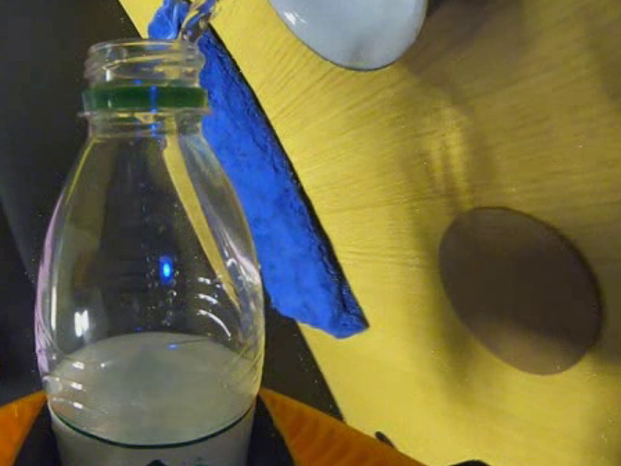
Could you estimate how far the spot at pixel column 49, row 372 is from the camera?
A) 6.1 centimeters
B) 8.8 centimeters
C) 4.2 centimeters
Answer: B)
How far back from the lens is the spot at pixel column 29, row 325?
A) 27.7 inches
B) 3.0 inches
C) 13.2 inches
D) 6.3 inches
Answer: C)
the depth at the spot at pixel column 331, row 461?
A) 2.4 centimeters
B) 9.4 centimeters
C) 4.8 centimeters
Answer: B)
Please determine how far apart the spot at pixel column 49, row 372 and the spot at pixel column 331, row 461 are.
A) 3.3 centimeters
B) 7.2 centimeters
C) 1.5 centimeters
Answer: B)
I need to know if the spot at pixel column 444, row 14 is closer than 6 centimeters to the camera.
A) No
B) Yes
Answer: A)
